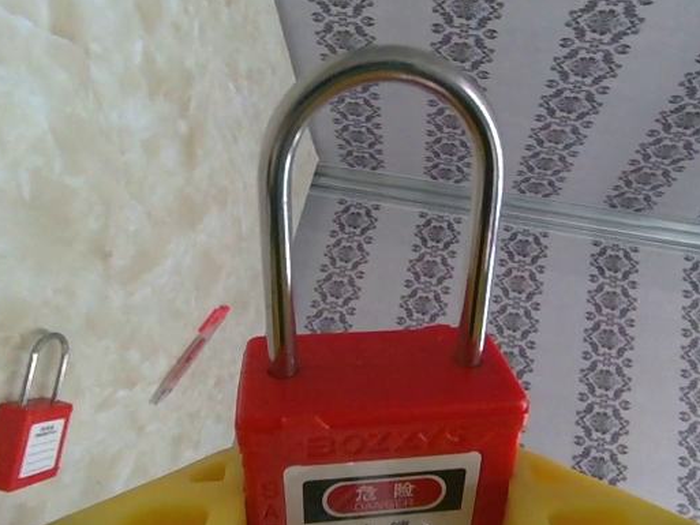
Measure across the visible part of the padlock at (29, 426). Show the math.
Real size ≈ 9.0 cm
Edges: (14, 490), (53, 333)
Size in the image = √((53 - 14)² + (490 - 333)²) = 162 px
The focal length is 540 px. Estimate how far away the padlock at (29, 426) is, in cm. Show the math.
Depth = focal length × real size / size in the image = 540 × 9.0 / 162 = 30.0 cm
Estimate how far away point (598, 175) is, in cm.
73.7
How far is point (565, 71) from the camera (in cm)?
58.7
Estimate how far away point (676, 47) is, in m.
0.527
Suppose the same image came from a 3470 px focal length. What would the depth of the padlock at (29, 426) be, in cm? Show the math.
Depth = focal length × real size / size in the image = 3470 × 9.0 / 162 = 192.8 cm
